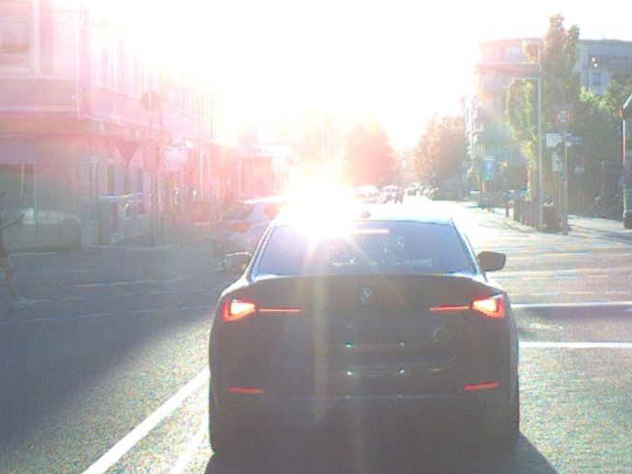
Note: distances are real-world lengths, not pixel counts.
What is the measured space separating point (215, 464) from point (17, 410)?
3528mm

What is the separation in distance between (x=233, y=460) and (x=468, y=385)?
5.39ft

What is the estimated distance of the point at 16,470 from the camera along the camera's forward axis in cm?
920

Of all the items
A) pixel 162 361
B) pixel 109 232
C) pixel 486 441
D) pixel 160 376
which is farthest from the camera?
pixel 109 232

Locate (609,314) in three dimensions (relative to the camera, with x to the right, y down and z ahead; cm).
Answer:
(382, 98, 1954)

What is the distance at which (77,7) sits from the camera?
47.1 m

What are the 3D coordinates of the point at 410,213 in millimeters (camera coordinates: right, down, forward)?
(581, -134, 9337)

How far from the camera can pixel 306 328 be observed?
844 centimetres

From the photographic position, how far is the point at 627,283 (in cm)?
2627

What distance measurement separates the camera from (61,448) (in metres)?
9.81

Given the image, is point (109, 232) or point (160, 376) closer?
point (160, 376)

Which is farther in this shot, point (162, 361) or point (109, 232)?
point (109, 232)

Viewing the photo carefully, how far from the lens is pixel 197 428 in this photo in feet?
34.2

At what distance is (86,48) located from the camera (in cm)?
4679

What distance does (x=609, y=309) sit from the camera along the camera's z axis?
66.4 ft

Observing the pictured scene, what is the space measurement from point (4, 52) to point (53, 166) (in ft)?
11.6

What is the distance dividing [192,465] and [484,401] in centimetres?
175

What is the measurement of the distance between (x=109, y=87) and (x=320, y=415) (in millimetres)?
44115

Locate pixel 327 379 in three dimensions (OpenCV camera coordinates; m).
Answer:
(0.07, 0.74, 8.34)

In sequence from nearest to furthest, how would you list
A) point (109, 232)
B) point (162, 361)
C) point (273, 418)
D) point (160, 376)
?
point (273, 418)
point (160, 376)
point (162, 361)
point (109, 232)

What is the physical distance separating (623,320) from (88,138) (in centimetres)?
3177

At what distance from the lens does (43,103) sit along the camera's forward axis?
46812 millimetres

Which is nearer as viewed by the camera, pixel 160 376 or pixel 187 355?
pixel 160 376
